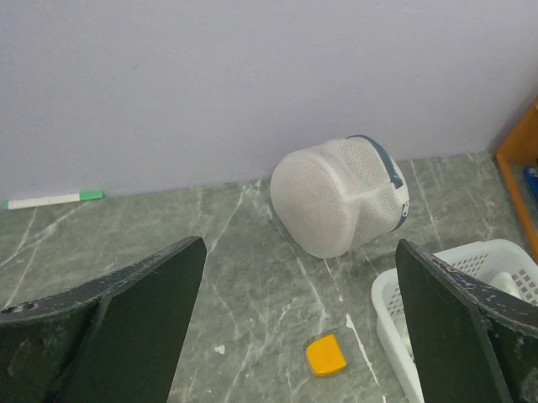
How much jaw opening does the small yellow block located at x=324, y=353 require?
1.7 inches, roughly.
